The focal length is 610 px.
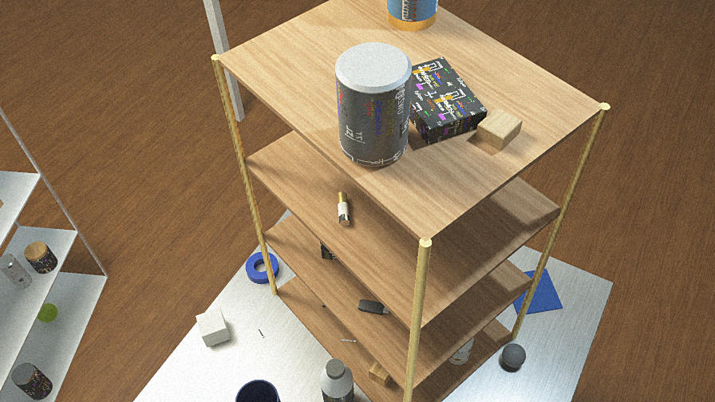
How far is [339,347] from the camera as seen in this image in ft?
3.760

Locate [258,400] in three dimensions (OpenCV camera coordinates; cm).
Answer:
(-17.7, 35.6, 109.0)

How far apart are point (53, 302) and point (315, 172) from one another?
5.913 feet

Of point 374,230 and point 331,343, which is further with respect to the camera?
point 331,343

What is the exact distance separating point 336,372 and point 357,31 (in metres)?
0.523

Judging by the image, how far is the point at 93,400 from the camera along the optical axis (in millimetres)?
2055

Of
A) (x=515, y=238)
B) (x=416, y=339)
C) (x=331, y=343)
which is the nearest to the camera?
(x=416, y=339)

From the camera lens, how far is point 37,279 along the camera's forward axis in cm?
199.8

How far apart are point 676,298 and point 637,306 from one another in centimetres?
15.2

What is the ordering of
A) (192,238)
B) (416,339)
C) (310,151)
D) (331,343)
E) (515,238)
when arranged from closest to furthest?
(416,339)
(515,238)
(310,151)
(331,343)
(192,238)

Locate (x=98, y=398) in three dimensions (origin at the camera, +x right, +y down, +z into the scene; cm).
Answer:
(-87.3, 66.6, 206.0)

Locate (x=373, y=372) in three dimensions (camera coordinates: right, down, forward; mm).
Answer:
(27, 302, 1080)

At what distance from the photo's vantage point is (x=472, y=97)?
0.675 meters

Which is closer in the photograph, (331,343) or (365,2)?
(365,2)

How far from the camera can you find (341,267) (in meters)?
1.027

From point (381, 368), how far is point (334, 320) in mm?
145

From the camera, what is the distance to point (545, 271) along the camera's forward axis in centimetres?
124.4

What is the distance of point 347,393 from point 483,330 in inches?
12.11

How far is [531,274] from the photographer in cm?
124.0

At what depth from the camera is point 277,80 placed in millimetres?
740

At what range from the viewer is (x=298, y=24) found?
2.653 ft

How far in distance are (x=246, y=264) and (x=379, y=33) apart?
0.630 m
